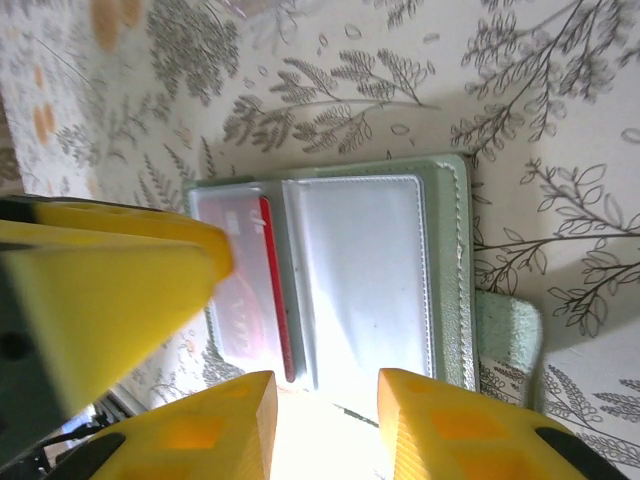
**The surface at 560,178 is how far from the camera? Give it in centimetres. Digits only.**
9.8

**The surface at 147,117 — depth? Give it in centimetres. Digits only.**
23.9

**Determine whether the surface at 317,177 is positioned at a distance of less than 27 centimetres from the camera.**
yes

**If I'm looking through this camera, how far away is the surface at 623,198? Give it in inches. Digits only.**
3.6

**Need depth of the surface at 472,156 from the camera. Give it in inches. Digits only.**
4.4

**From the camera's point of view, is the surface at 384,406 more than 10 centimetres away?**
no

